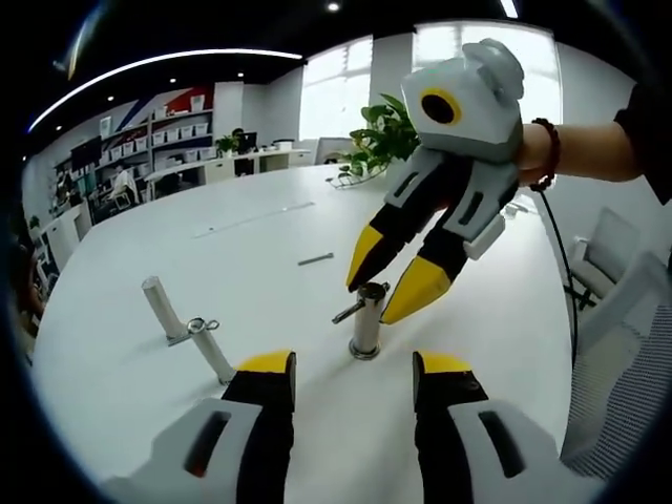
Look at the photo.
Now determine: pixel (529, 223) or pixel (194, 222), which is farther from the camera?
Pixel (529, 223).
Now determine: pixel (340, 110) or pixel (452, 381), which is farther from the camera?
Pixel (340, 110).
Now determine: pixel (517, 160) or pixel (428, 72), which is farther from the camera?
Pixel (517, 160).
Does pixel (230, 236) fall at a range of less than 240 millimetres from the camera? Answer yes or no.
No.
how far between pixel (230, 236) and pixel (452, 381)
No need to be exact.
383 millimetres.
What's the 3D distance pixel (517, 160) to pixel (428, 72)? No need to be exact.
85 millimetres.
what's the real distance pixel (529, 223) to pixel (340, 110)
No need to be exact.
3331 millimetres.
